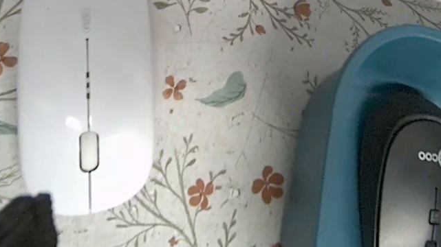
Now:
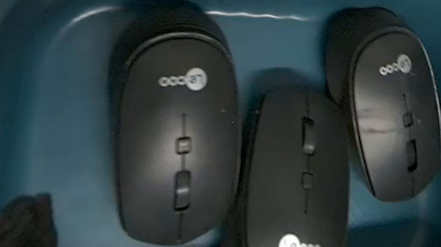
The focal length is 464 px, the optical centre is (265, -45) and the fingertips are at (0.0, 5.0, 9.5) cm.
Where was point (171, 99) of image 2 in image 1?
[426, 173]
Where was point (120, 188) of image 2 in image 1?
[377, 244]
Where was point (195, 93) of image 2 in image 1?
out of view
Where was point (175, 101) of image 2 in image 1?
[429, 175]
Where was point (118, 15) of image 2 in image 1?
[364, 92]
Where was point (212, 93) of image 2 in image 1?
out of view
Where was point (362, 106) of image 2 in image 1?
out of view
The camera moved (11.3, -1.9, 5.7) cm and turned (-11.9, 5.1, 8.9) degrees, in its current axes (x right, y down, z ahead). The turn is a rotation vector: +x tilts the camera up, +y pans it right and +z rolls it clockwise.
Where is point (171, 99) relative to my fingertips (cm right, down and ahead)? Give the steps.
Match in image 1: (426, 173)
Lens distortion: small
With the camera's turn undone = (426, 173) rotated by (11.9, -5.1, -8.9) degrees = (394, 39)
Shift in x = 394 − 171 = 223 px
Pixels from centre = 394 − 265 = 129 px
Depth = (focal length × move right − pixels from centre × move ahead) / shift = (464 × 11.3 − 129 × 5.7) / 223 = (5243.2 − 735.3) / 223 = 4507.9 / 223 = 20.2 cm
Right of the camera ≈ -4.1 cm
Down from the camera ≈ 5.9 cm
From the fingertips = (right, down, depth) − fingertips = (-4.1, 5.9, 20.2) − (0.0, 5.0, 9.5) = (-4.1, 0.9, 10.7) cm
Between the fingers? no
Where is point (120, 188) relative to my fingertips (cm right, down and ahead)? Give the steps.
Match in image 1: (377, 244)
Lens distortion: small
With the camera's turn undone = (377, 244) rotated by (11.9, -5.1, -8.9) degrees = (357, 105)
Shift in x = 357 − 120 = 237 px
Pixels from centre = 357 − 265 = 92 px
Depth = (focal length × move right − pixels from centre × move ahead) / shift = (464 × 11.3 − 92 × 5.7) / 237 = (5243.2 − 524.4) / 237 = 4718.8 / 237 = 19.9 cm
Right of the camera ≈ -6.2 cm
Down from the camera ≈ 9.4 cm
From the fingertips = (right, down, depth) − fingertips = (-6.2, 9.4, 19.9) − (0.0, 5.0, 9.5) = (-6.2, 4.4, 10.4) cm
Between the fingers? no
